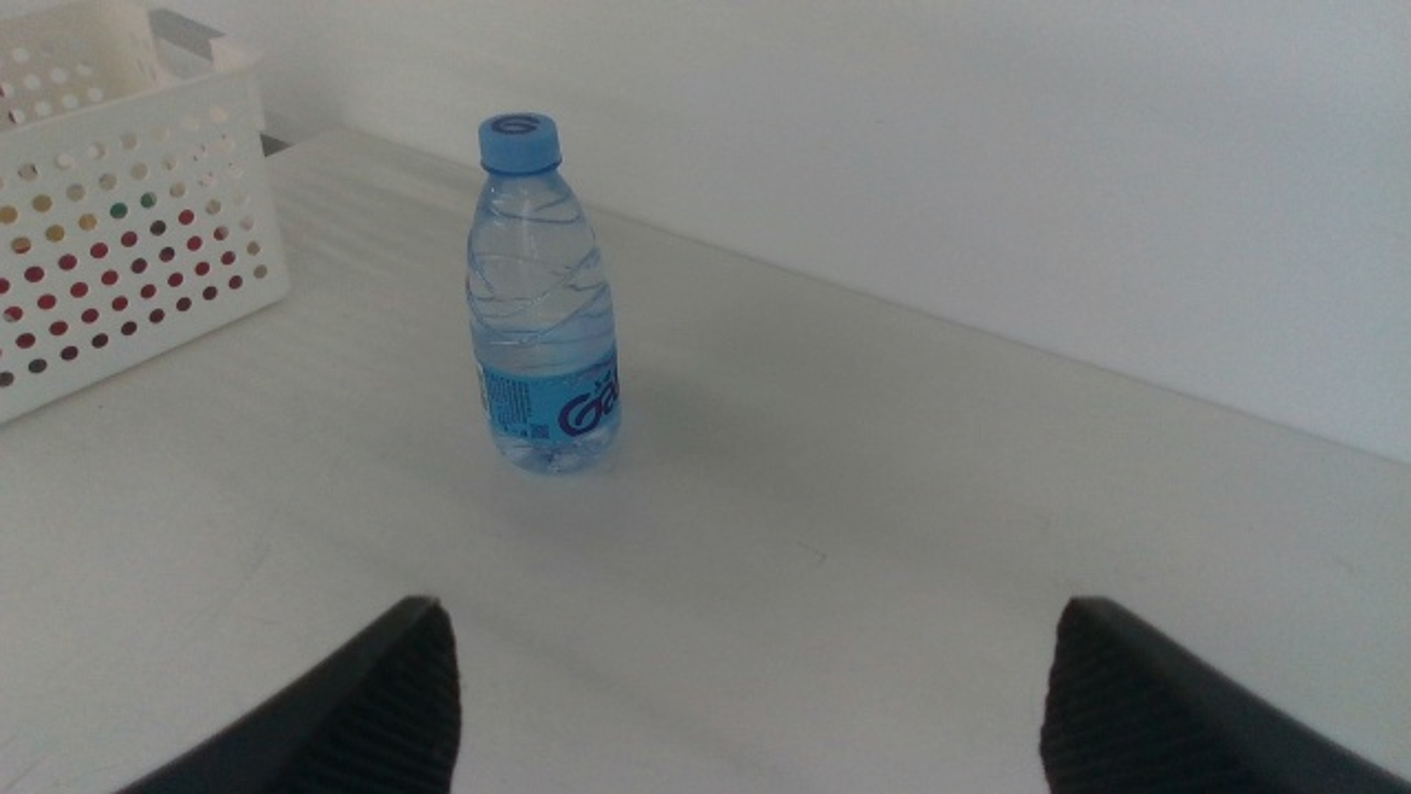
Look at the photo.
The white perforated dustbin near (122, 201) stays put; if you carried the bottle near (547, 309) there, would you move it right or left across the image?
Left.

Is the bottle near (547, 309) narrower than a width of 2.8 cm? Yes or no?
No.

